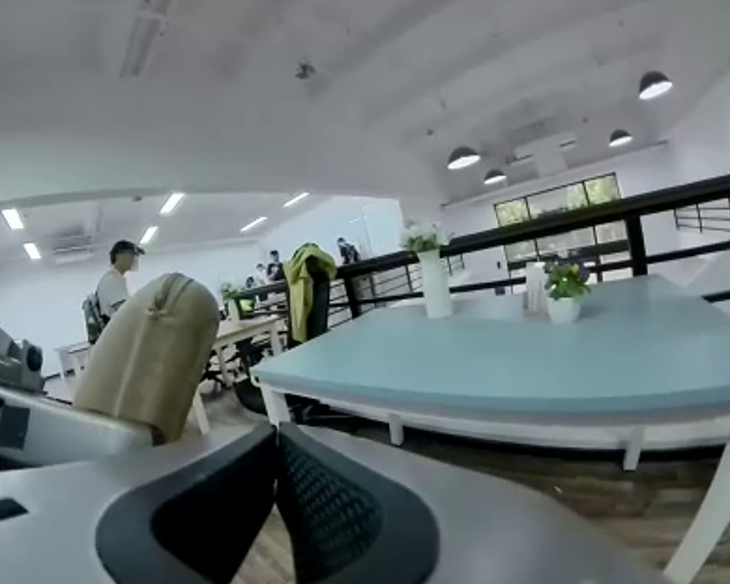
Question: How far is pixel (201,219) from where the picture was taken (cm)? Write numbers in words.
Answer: Four hundred sixty-one centimetres.

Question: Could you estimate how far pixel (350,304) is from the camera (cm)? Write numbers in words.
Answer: One hundred seventy-eight centimetres.

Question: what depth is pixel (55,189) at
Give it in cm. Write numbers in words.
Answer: One hundred forty centimetres.

